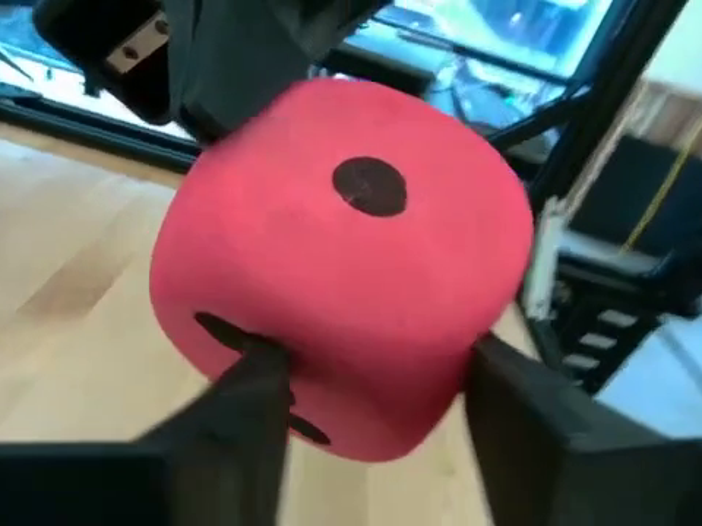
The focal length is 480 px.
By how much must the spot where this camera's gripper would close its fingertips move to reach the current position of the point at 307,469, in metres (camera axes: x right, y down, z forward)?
(-0.034, 0.131, 0.233)

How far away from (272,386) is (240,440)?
0.018 meters

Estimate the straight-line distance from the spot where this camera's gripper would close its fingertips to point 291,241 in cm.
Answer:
3.4

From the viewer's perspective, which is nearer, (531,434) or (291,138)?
(531,434)

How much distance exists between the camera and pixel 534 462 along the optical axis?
6.7 cm

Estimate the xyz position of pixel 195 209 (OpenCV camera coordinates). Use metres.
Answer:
(-0.032, -0.011, 0.096)

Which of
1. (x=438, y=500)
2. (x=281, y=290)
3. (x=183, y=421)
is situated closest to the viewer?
(x=183, y=421)

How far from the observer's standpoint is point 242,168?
0.097 m

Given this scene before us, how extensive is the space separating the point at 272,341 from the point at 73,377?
0.321 m

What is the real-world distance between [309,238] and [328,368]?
1.04 inches

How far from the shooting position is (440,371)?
0.096 m

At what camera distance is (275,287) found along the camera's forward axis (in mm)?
89

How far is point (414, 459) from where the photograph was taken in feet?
1.262

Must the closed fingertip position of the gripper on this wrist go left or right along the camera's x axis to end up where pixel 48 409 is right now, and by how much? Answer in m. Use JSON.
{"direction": "left", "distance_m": 0.212}

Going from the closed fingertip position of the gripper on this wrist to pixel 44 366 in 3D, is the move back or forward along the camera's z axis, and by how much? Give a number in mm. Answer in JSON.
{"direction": "forward", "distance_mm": 230}

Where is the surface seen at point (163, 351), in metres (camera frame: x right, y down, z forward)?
(-0.161, 0.076, 0.393)

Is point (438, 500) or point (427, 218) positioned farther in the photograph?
point (438, 500)

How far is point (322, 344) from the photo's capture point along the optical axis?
9.1 centimetres

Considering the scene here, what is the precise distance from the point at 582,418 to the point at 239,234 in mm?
65

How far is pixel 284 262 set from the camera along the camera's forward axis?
0.090 metres

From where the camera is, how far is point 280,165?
0.321 ft

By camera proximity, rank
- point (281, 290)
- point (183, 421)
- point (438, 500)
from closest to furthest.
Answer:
point (183, 421)
point (281, 290)
point (438, 500)

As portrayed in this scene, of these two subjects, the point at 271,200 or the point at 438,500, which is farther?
the point at 438,500

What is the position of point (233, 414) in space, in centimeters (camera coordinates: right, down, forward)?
(-1.7, 2.2, 6.6)

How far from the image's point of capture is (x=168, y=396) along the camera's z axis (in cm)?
35.7

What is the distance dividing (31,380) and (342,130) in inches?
13.43
